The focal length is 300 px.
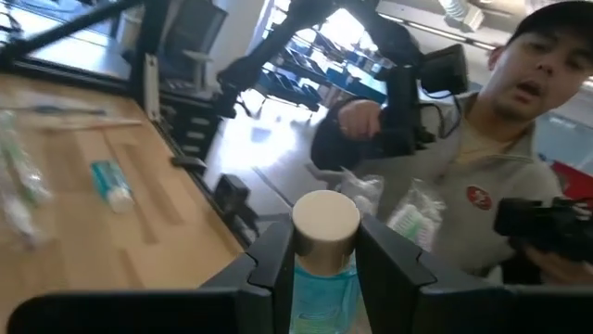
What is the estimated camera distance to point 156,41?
2.100ft

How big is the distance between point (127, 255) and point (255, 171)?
240.3 cm

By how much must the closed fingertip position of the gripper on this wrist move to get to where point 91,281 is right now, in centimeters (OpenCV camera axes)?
(-19.3, 7.9, 15.2)

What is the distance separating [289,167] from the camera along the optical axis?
316.6 cm

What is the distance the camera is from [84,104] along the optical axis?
551 millimetres

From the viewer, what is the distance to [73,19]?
1.790 ft

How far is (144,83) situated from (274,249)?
69.2 cm

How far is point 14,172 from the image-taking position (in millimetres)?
332

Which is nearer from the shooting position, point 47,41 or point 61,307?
point 61,307

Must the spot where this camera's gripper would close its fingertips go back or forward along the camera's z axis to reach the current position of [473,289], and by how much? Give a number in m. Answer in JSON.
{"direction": "back", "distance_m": 0.066}

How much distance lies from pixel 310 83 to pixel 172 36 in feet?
9.38

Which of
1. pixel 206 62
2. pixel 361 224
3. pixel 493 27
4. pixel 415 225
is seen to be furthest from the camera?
pixel 493 27

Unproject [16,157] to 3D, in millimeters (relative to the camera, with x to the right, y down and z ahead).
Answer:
(-330, -15, 348)

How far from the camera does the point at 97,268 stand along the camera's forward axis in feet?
0.90

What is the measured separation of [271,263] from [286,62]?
5.07m

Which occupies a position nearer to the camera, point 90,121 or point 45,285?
point 45,285

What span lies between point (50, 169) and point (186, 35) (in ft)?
8.12

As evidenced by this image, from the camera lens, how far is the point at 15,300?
22.4 centimetres

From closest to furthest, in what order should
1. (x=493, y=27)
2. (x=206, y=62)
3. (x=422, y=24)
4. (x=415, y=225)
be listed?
(x=415, y=225), (x=206, y=62), (x=493, y=27), (x=422, y=24)

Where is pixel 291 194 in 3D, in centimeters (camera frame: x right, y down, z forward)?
(-6.1, 21.1, 260.4)

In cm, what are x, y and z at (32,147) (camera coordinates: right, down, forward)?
(-34.2, -2.8, 38.2)

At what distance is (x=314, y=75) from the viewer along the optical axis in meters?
5.03

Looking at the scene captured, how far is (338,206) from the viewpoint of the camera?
0.10m

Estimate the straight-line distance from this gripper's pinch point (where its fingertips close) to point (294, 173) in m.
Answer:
2.99

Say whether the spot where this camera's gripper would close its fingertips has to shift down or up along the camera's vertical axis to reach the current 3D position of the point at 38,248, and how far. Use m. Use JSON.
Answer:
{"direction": "down", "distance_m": 0.051}

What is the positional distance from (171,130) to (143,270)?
0.55 metres

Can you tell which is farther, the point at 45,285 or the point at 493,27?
the point at 493,27
